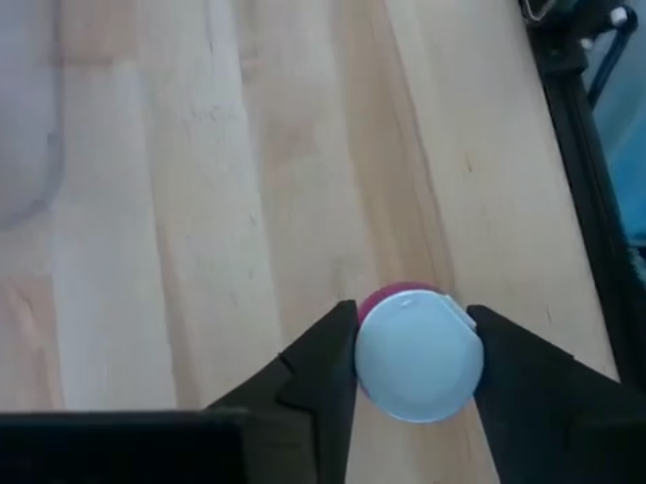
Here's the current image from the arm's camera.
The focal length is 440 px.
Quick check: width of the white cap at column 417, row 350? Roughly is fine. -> 3 cm
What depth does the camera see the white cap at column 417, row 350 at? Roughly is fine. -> 9 cm
